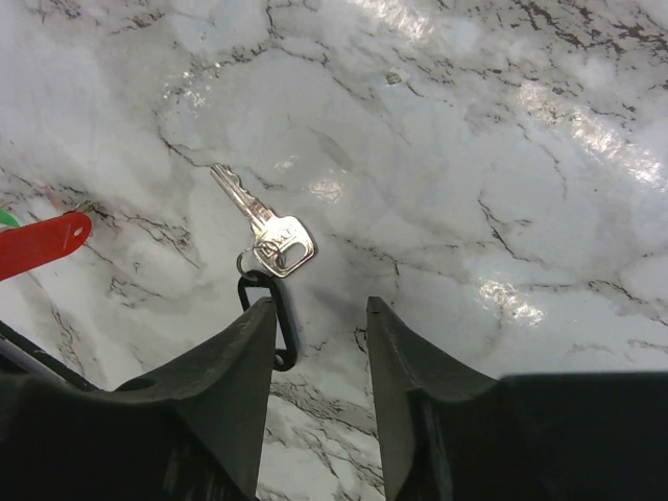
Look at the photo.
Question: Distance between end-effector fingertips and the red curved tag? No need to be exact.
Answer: 5 inches

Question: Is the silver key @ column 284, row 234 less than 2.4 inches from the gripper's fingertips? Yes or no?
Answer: Yes

